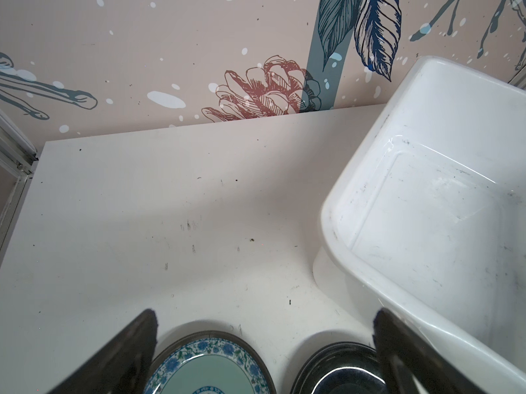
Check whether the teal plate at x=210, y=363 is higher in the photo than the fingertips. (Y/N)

N.

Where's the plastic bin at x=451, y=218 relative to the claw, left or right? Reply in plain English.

Confirmed: right.

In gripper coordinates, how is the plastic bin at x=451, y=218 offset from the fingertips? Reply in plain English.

Shift 0.320 m to the right, 0.117 m down and 0.251 m forward.

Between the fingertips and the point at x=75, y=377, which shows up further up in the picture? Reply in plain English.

In the picture, the fingertips appear further up.

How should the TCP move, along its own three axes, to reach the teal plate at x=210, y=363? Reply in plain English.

Using the gripper's own axes, the move from the fingertips to the teal plate at x=210, y=363 is 0.058 m to the left, 0.179 m down and 0.078 m forward.

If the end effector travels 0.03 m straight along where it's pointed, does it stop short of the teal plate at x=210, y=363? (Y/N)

Y.

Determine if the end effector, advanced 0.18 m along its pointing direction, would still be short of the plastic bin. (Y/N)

Y.

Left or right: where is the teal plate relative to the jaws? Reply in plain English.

Should be left.

